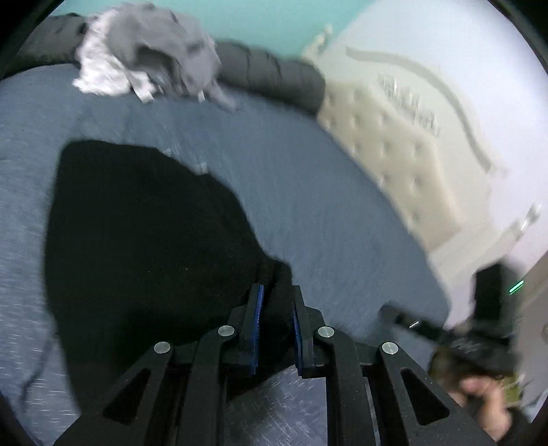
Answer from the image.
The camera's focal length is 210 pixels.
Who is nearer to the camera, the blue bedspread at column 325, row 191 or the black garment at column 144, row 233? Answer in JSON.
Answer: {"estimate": "black garment"}
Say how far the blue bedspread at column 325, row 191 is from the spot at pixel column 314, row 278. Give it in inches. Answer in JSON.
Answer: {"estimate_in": 10.9}
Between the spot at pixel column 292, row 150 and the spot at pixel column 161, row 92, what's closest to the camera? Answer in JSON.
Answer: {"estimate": "spot at pixel column 161, row 92"}
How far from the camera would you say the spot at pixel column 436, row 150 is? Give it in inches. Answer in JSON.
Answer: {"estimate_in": 22.8}
